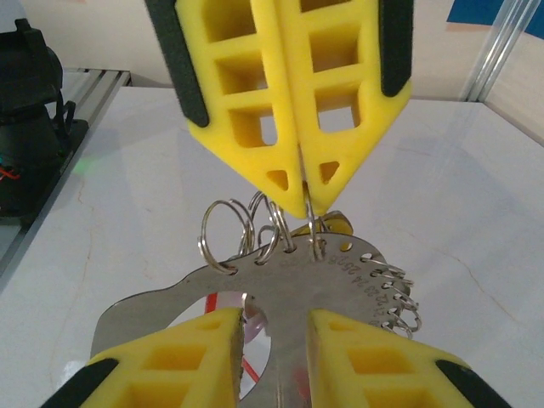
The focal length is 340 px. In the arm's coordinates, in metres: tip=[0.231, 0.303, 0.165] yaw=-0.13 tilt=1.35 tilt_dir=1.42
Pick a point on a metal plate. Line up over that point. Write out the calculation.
Metal plate: pixel (291, 285)
Where the gripper would land: below the image
Offset right in the image ~ 0.006 m
Offset up in the image ~ 0.015 m
Image right, in the arm's axes = (cos(yaw), sin(yaw)) = (cos(-0.13), sin(-0.13)) = (0.992, -0.130)
Image up, in the arm's axes = (-sin(yaw), cos(yaw)) = (0.130, 0.992)
Move = offset right * image right + offset up * image up = 0.006 * (0.992, -0.130) + 0.015 * (0.130, 0.992) = (0.008, 0.014) m
Target = tip + move = (0.231, 0.303) + (0.008, 0.014) = (0.239, 0.317) m
Distance to move = sqrt(0.008**2 + 0.014**2) = 0.016 m
Lined up before moving (within 0.02 m)? 0.016 < 0.02, so yes
